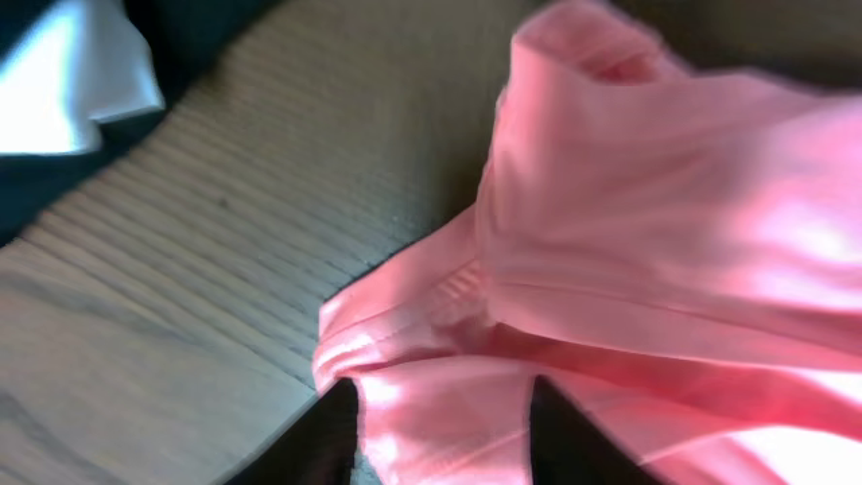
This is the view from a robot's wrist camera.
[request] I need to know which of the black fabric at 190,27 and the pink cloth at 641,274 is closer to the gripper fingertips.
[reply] The pink cloth.
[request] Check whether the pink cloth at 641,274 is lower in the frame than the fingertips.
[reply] No.
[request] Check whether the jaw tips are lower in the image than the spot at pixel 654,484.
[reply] No.
